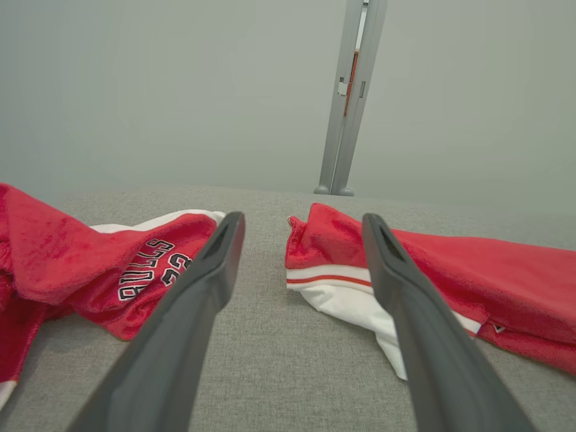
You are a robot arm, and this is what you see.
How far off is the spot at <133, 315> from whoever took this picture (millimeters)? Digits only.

205

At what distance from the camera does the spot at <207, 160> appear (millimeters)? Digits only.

707

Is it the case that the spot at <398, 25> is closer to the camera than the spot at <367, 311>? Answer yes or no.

No

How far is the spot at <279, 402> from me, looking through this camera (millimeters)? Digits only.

182

